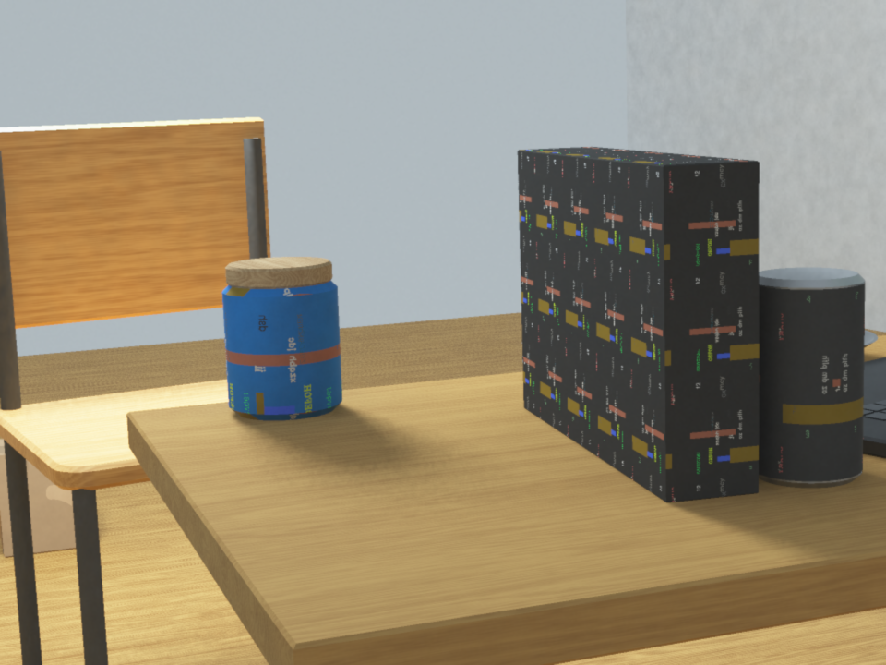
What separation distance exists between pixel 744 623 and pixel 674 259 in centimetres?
20.8

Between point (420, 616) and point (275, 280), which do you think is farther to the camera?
point (275, 280)

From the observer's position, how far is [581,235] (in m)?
0.947

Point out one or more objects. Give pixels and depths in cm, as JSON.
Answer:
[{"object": "jar", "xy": [281, 338], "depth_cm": 107.2}]

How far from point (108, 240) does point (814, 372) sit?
145.6 centimetres

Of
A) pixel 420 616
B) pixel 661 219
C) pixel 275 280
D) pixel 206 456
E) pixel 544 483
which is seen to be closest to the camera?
pixel 420 616

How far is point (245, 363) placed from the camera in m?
1.082

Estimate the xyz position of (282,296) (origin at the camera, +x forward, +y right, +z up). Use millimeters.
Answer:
(1067, -115, 26)

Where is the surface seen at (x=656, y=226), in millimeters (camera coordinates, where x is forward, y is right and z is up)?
(825, 119, 59)

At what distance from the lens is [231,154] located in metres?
2.191

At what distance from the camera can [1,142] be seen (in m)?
2.033

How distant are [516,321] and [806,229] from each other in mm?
1125

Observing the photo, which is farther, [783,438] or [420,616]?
[783,438]

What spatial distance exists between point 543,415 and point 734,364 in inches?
9.42

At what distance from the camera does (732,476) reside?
84.9 centimetres

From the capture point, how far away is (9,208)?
6.723 ft

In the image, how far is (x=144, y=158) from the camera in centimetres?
213.0

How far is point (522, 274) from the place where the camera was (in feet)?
3.539
